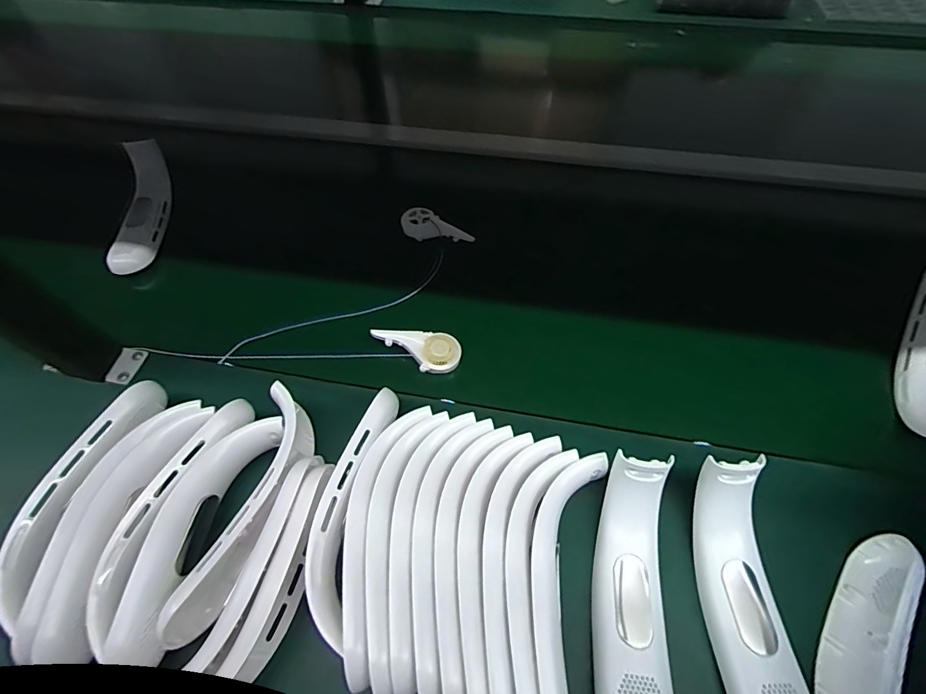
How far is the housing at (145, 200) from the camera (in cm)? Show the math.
Edges: (153, 139), (131, 275)
Real span ≈ 17.7 cm
Span in the image = √((153 - 131)² + (275 - 139)²) = 138 px
Focal length ≈ 440 px
Distance from the camera = focal length × real span / span in the image = 440 × 17.7 / 138 = 56.4 cm
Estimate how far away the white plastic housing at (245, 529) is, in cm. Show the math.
Edges: (291, 394), (166, 649)
Real span ≈ 23.3 cm
Span in the image = √((291 - 166)² + (649 - 394)²) = 284 px
Distance from the camera = focal length × real span / span in the image = 440 × 23.3 / 284 = 36.1 cm
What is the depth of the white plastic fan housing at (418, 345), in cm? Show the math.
Edges: (372, 336), (459, 342)
Real span ≈ 9.1 cm
Span in the image = √((459 - 372)² + (342 - 336)²) = 87 px
Distance from the camera = focal length × real span / span in the image = 440 × 9.1 / 87 = 46.0 cm
